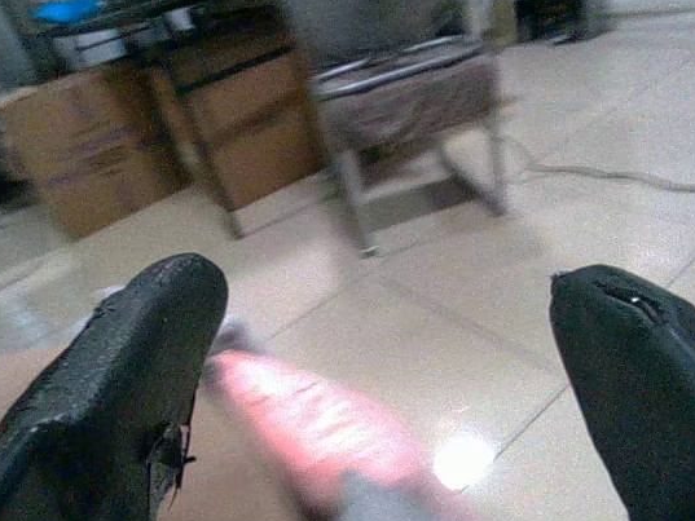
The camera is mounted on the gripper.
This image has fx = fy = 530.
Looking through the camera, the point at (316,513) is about 44 cm away.
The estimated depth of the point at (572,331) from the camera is 9 cm.
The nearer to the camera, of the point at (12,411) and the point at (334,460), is the point at (12,411).
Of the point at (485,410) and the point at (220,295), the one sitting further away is the point at (485,410).
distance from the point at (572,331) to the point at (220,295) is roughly 6 cm
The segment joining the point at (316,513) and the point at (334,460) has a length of 4 cm.
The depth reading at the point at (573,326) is 9 cm.
